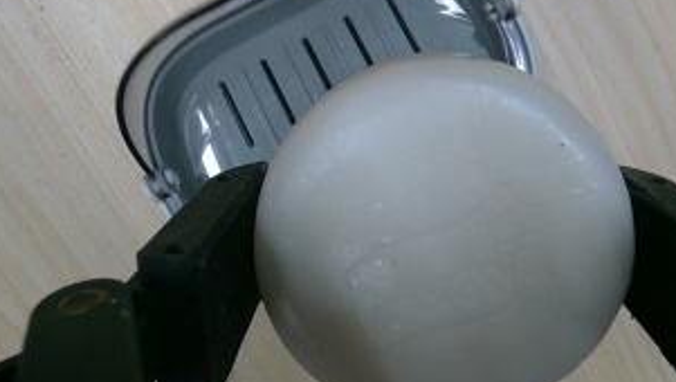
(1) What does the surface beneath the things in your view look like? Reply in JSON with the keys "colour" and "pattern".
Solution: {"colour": "light beige", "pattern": "wood grain"}
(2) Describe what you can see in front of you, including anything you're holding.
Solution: A smooth, round, whitish object that looks like a bar of soap is held between two dark gripper fingers. Behind it is a shiny grey container with rounded corners, a row of slots in its base and a thin dark handle. Both are seen from above against a pale surface with a wood grain.
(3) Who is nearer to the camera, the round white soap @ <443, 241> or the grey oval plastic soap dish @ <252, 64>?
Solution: the round white soap
